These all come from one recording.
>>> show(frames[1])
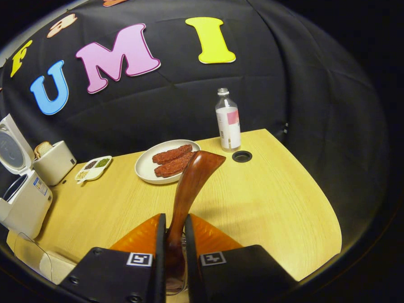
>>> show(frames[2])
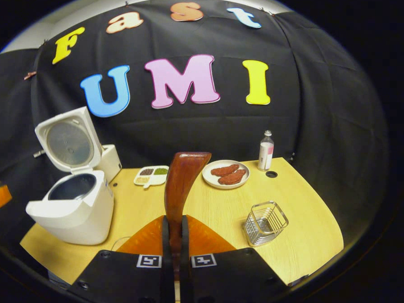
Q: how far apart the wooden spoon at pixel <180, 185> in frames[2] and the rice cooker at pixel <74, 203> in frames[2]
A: Somewhere around 290 millimetres.
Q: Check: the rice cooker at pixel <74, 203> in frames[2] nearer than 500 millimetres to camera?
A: yes
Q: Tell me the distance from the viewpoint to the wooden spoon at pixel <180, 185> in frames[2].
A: It's roughly 102 millimetres from the lens.
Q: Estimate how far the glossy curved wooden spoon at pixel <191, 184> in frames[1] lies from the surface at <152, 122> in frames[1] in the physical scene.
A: About 532 millimetres.
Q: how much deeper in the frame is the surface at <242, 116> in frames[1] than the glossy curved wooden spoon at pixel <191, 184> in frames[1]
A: The gap is 503 millimetres.
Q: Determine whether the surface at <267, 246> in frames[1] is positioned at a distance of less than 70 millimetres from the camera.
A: no
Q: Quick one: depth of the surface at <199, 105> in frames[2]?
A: That's 712 millimetres.
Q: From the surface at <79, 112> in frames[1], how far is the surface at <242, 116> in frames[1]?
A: Just about 765 millimetres.
